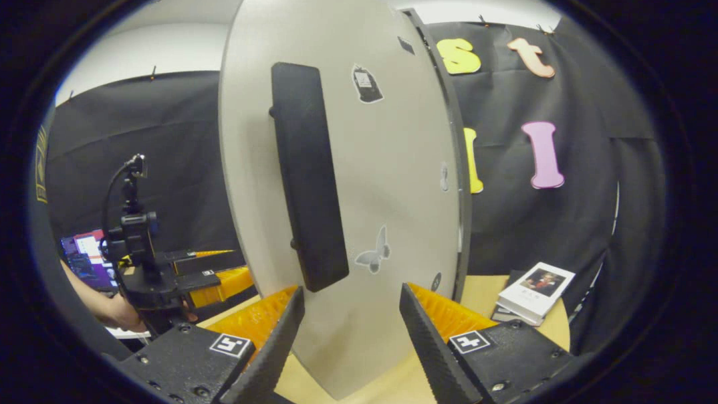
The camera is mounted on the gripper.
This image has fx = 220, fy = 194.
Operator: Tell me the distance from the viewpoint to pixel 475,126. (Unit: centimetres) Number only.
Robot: 70.7
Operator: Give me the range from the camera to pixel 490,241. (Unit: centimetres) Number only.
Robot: 68.6
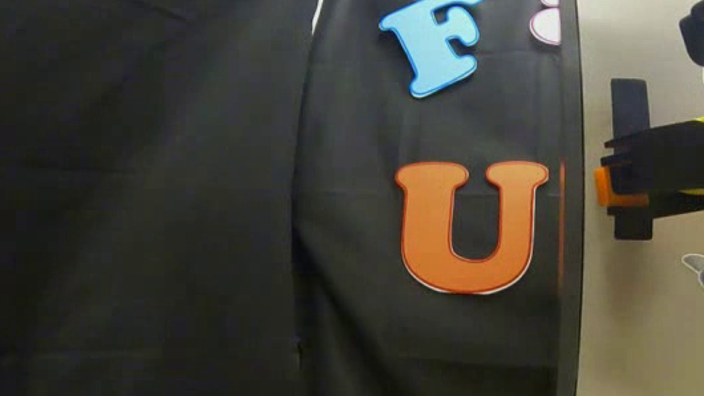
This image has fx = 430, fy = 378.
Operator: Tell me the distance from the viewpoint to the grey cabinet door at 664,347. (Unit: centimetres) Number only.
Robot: 25.2
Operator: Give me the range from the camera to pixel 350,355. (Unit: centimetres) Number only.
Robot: 98.0
